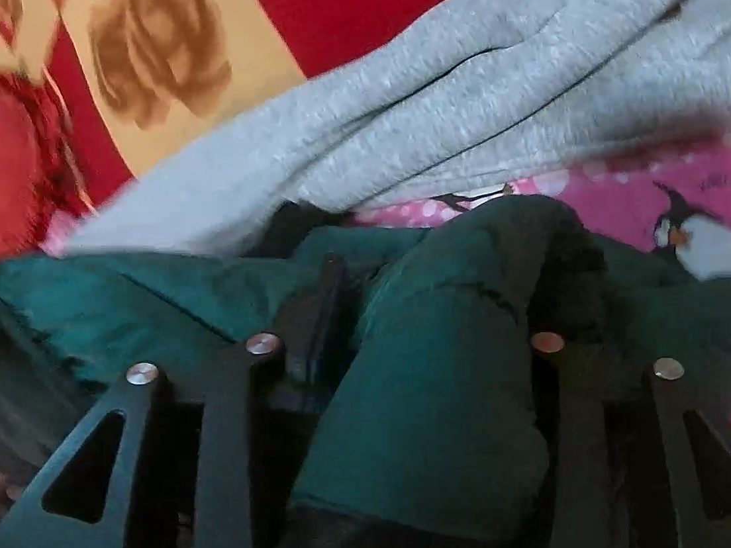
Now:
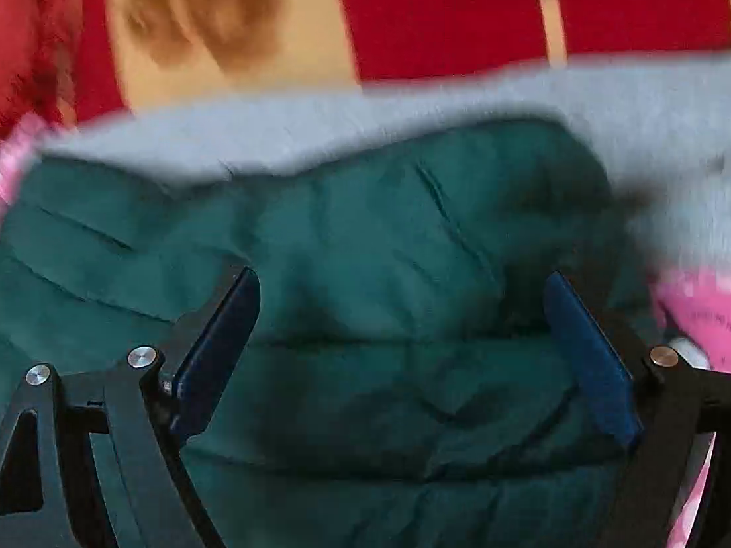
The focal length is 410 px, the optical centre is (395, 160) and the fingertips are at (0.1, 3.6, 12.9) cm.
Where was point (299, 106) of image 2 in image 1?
[263, 116]
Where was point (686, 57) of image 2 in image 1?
out of view
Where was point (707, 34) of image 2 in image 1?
out of view
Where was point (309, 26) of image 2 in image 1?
[245, 44]
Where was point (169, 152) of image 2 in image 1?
[173, 202]
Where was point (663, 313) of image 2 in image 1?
[666, 194]
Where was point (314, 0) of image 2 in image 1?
[242, 20]
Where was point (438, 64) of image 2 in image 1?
[366, 33]
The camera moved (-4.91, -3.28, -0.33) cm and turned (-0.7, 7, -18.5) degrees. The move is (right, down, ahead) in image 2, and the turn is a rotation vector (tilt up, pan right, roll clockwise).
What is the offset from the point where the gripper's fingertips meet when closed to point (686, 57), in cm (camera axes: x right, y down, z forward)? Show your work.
Same point in image 1: out of view, so can't triangulate
Depth ≈ 21.0 cm
Right of the camera ≈ 18.9 cm
Down from the camera ≈ -6.7 cm
Offset = (right, down, depth) - fingertips = (18.9, -6.7, 21.0) - (0.1, 3.6, 12.9) = (18.8, -10.3, 8.1) cm
Between the fingers? no
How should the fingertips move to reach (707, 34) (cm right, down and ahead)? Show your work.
Same point in image 1: out of view, so can't triangulate
Depth ≈ 20.3 cm
Right of the camera ≈ 20.7 cm
Down from the camera ≈ -8.3 cm
Offset = (right, down, depth) - fingertips = (20.7, -8.3, 20.3) - (0.1, 3.6, 12.9) = (20.6, -11.9, 7.4) cm
Between the fingers? no
